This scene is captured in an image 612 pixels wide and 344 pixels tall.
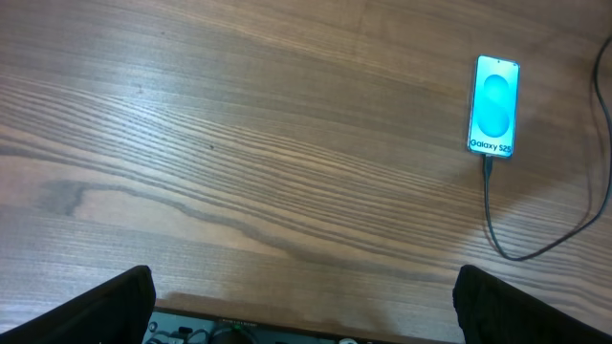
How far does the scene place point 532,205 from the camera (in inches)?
17.60

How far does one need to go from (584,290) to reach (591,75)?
0.33 meters

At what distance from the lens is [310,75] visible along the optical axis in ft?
1.37

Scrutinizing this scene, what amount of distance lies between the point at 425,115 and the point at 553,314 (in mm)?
405

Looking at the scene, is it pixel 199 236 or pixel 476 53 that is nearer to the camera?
pixel 199 236

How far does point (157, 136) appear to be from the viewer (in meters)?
0.38

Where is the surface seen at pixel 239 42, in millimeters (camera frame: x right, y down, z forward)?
(-89, -172, 407)

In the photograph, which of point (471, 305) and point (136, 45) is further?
point (136, 45)

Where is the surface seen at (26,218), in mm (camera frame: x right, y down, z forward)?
(-326, 53, 356)

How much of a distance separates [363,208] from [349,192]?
0.095 ft

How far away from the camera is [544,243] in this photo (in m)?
0.45

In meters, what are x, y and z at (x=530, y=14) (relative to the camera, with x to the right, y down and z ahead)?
(0.345, -0.244, 0.473)

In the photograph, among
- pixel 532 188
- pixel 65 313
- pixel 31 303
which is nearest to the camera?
pixel 65 313

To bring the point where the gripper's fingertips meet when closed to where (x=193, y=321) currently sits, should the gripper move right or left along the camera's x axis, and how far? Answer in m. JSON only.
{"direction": "left", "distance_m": 0.126}

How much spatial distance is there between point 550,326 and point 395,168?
0.37 meters

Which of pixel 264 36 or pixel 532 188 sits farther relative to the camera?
pixel 532 188

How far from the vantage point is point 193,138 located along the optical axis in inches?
15.34

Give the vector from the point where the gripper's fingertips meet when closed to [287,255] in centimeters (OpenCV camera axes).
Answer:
(-2.4, 7.2, 29.9)

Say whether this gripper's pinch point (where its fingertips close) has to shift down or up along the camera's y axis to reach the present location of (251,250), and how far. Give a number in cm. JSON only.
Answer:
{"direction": "down", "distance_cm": 6.4}

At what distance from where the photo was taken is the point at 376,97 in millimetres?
427

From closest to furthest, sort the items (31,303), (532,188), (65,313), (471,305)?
1. (65,313)
2. (471,305)
3. (31,303)
4. (532,188)

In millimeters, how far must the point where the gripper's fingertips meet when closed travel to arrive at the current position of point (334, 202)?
315

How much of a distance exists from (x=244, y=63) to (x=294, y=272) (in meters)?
0.28

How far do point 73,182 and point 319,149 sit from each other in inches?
11.90

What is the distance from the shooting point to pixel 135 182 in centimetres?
37.6

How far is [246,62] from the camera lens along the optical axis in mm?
406

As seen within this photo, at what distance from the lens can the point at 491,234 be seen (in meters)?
0.43
